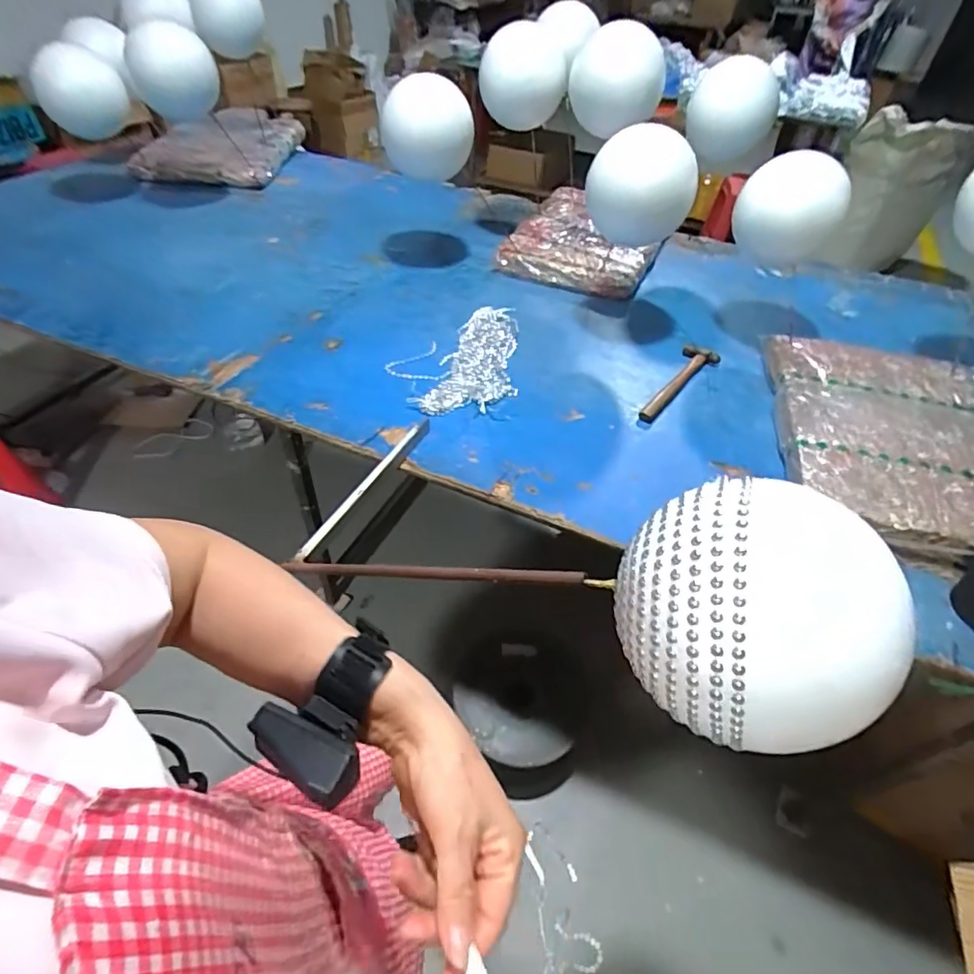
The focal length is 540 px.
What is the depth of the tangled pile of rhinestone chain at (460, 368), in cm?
112.6
